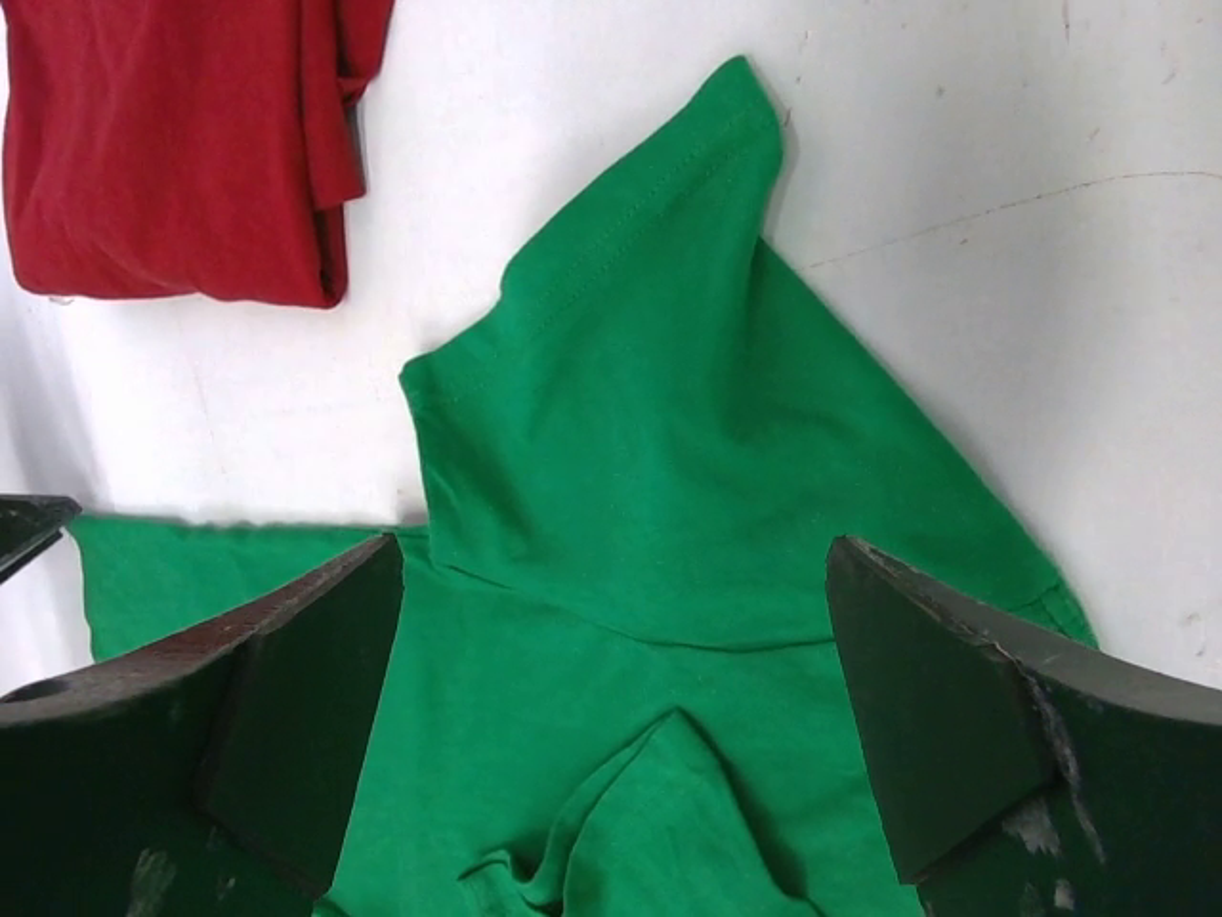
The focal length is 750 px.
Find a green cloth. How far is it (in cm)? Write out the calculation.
Pixel: (617, 736)
Edge pixels: (425, 471), (1045, 556)
Apparent span = sqrt((1045 - 425)^2 + (556 - 471)^2) = 626 px
Real span ≈ 20.0 cm
Depth = focal length * real span / apparent span = 750 * 20.0 / 626 = 24.0 cm
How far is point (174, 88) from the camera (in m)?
0.295
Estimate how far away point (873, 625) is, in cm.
12.1
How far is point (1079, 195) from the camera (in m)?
0.167
